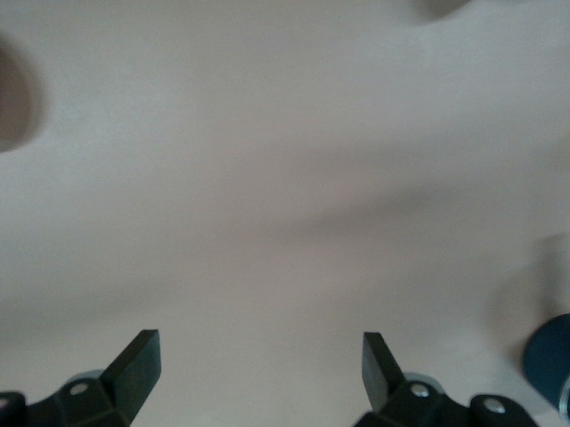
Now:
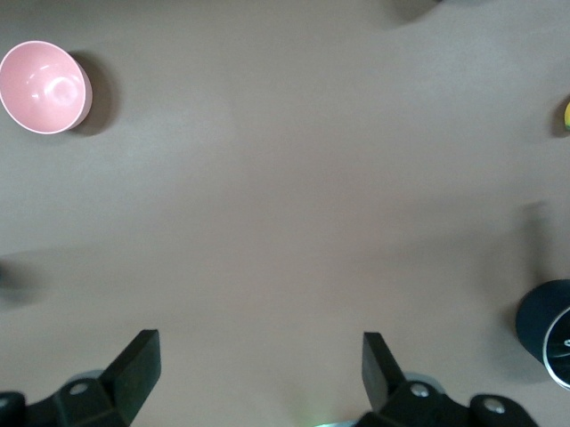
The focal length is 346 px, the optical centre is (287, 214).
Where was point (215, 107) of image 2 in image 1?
[185, 117]
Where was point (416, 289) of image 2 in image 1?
[424, 331]
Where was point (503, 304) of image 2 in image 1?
[512, 341]
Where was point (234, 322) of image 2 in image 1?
[213, 381]
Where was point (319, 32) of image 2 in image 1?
[327, 23]
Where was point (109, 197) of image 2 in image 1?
[37, 237]
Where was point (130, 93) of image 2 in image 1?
[60, 94]
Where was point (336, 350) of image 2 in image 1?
[333, 401]
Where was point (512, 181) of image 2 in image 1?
[534, 211]
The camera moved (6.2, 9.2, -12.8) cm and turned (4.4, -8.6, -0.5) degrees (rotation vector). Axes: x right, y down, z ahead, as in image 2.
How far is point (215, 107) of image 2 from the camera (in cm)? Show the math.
Match in image 1: (185, 117)
Lens distortion: small
Corrected for the turn = (185, 117) rotated by (-4.4, 8.6, 0.5) degrees = (241, 147)
Parallax in y = 147 - 107 = 40 px
Pixels from centre = 147 - 214 = -67 px
Depth = (focal length * move down - pixels from centre * move ahead) / parallax = (346 * 9.2 - (-67) * (-12.8)) / 40 = (3183.2 - 857.6) / 40 = 2325.6 / 40 = 58.1 cm
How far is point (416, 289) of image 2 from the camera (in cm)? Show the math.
Match in image 1: (424, 331)
Lens distortion: small
Corrected for the turn = (424, 331) rotated by (-4.4, 8.6, 0.5) degrees = (493, 374)
Parallax in y = 374 - 289 = 85 px
Pixels from centre = 374 - 214 = 160 px
Depth = (focal length * move down - pixels from centre * move ahead) / parallax = (346 * 9.2 - 160 * (-12.8)) / 85 = (3183.2 - (-2048)) / 85 = 5231.2 / 85 = 61.5 cm
